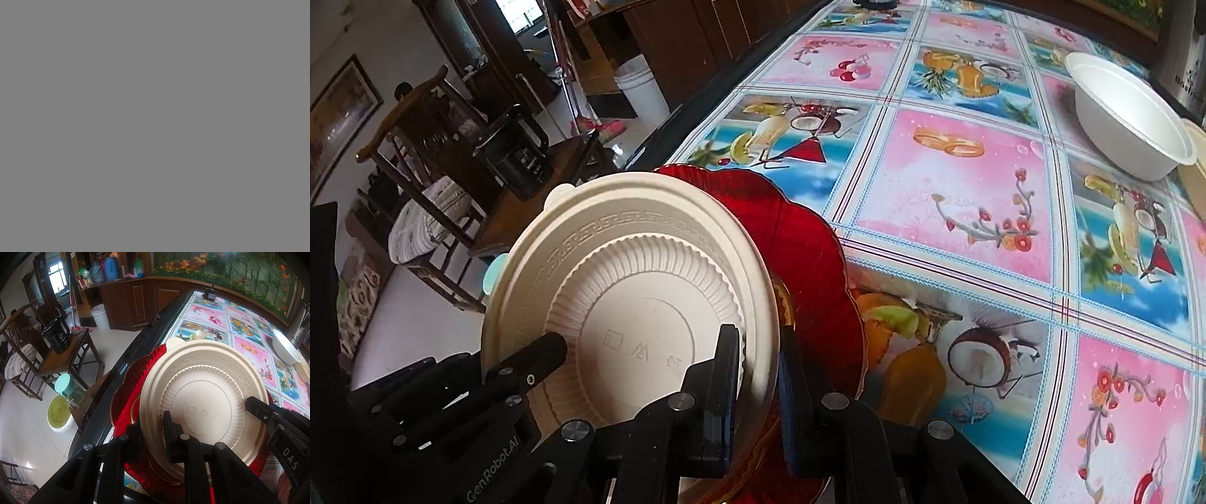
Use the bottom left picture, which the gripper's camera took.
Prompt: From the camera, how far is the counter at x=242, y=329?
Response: That's 26.7 cm.

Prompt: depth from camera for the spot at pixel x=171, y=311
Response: Looks like 30.6 cm.

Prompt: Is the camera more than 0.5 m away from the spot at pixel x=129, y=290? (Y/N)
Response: Y.

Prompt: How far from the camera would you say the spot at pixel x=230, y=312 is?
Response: It's 33.7 cm away.

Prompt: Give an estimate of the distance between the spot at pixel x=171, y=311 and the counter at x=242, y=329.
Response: It's about 23.1 cm.

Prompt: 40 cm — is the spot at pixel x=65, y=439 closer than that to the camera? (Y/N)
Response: N.

